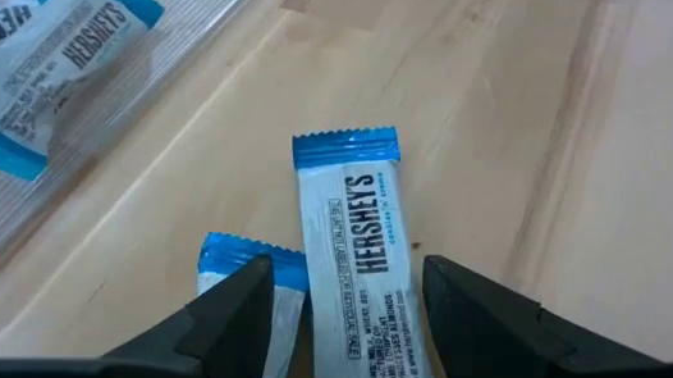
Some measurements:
Input: Sideways move to line up with the blue bar located at [358, 273], please.
Output: right by 0.002 meters
Input: What's the camera's distance to the blue bar located at [358, 273]?
Output: 0.110 meters
